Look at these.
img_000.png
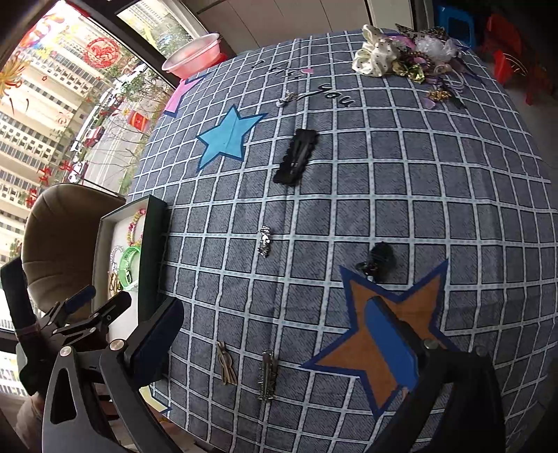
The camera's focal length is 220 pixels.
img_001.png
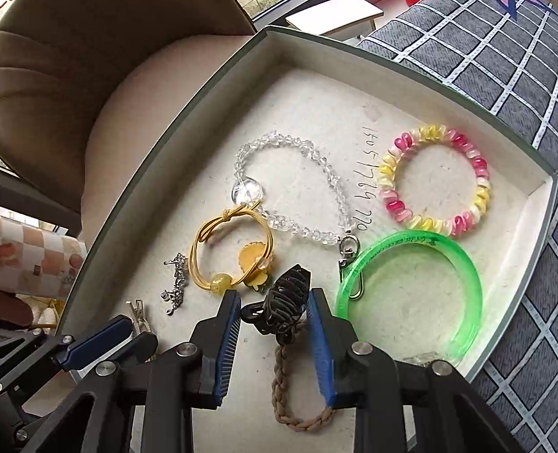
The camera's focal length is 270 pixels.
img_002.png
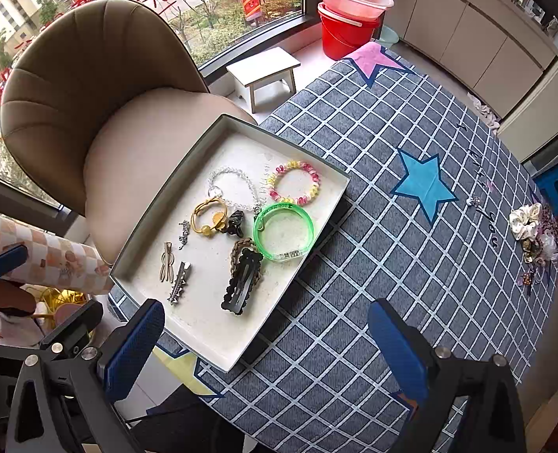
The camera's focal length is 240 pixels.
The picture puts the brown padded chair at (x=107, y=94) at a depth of 481 millimeters.
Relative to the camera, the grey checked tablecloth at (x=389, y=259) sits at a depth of 306 millimeters.
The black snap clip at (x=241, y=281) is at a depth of 289 millimeters.
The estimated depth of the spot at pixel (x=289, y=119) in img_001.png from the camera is 168 millimeters.
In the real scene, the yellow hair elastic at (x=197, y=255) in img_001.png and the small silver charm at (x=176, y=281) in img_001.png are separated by 22 millimeters, point to point.
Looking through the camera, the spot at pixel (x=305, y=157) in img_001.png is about 158 millimeters away.
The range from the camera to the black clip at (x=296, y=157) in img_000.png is 234 millimeters.
